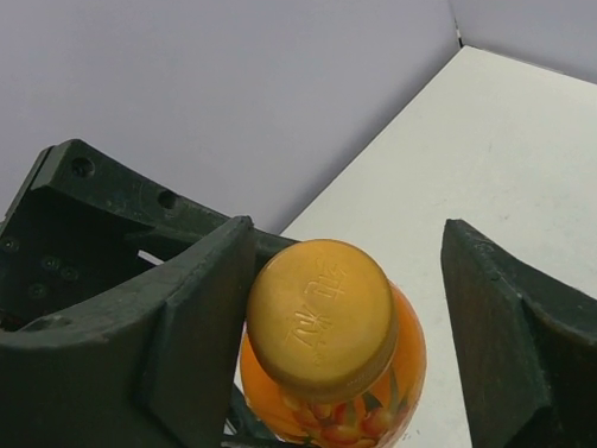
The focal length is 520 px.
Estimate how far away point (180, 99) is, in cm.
65.8
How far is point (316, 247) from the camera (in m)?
0.133
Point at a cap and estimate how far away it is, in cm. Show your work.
Pixel: (321, 311)
Edges: (322, 240), (322, 402)
Apparent span = 402 - 240 = 162 px
Actual span ≈ 3.8 cm
Depth = focal length · actual span / apparent span = 520 · 3.8 / 162 = 12.2 cm
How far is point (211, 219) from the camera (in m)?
0.202
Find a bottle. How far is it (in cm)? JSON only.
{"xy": [334, 358], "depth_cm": 11.8}
